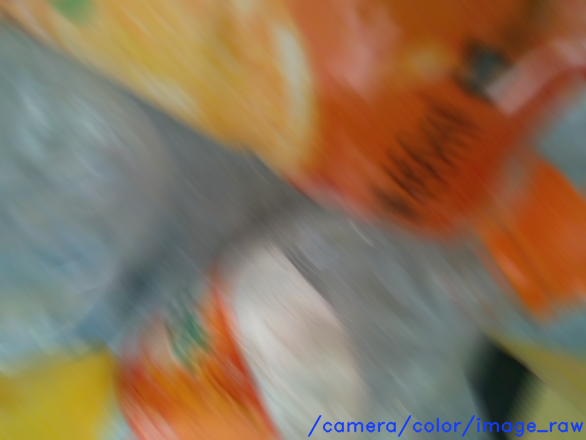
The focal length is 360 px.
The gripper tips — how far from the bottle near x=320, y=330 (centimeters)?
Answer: 2.2
